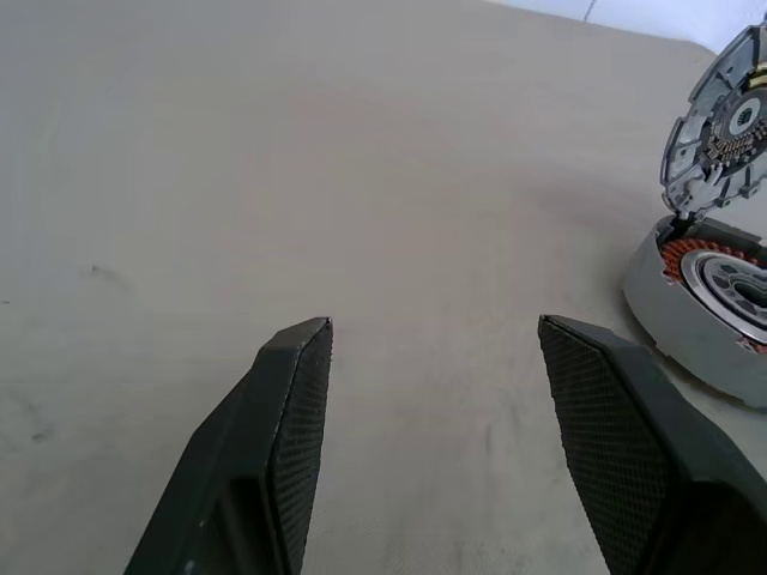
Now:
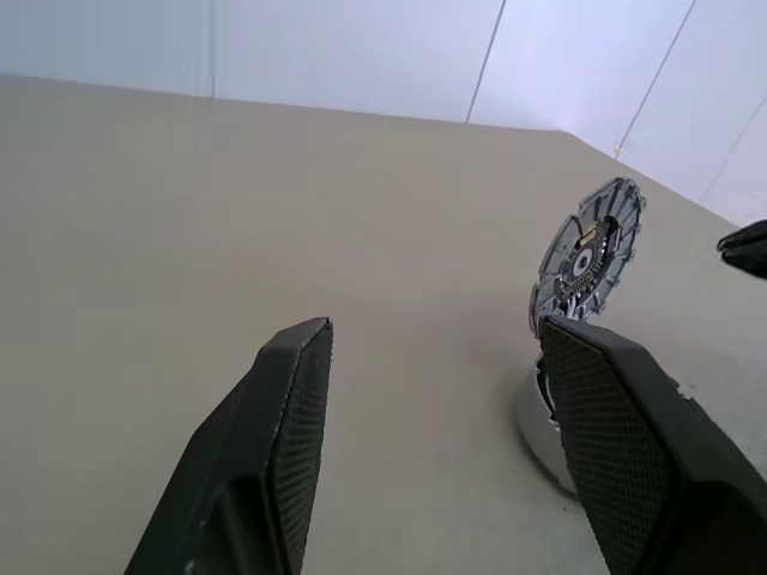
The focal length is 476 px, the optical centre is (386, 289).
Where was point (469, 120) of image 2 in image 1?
[587, 19]
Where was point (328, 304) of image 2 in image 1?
[429, 158]
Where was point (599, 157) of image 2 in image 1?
hidden
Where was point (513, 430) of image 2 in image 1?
[616, 301]
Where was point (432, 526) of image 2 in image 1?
[525, 364]
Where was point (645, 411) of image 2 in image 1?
on the gripper
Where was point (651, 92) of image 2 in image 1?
out of view
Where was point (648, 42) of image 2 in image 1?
out of view
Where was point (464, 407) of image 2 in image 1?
[565, 271]
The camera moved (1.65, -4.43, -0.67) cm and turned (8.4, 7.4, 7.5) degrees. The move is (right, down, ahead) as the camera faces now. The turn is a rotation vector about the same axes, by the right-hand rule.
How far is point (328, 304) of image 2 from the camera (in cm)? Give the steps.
Same point in image 1: (429, 158)
Lens distortion: small
With the camera's turn undone = (429, 158) rotated by (-8.4, -7.4, -7.5) degrees = (355, 230)
Disparity in y = 230 - 304 = -74 px
Pixels from centre = 230 - 289 = -59 px
Depth = (focal length × move down - pixels from centre × move ahead) / disparity = (476 × (-4.43) - (-59) × (-0.67)) / (-74) = (-2108.68 - 39.53) / (-74) = -2148.21 / (-74) = 29.0 cm
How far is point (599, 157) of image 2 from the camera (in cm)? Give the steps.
Same point in image 1: hidden, so can't triangulate
Depth by eye ≈ 83.1 cm
